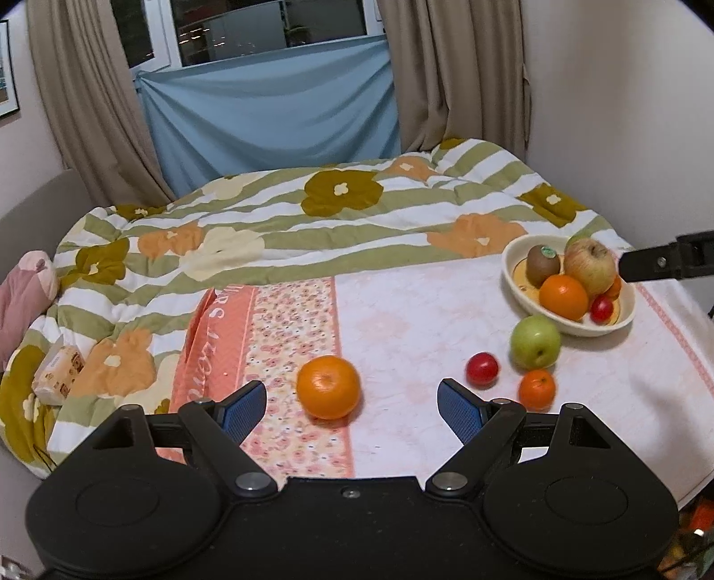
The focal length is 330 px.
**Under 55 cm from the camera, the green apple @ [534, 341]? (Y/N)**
Y.

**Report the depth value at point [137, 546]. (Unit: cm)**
Approx. 3.6 cm.

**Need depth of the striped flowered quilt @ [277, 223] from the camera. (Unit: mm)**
Approx. 947 mm.

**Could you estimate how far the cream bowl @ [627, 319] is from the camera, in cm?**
Approx. 28.7 cm.

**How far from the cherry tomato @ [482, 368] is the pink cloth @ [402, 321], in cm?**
Approx. 11.6 cm.

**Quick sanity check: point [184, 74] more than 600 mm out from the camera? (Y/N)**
Y.

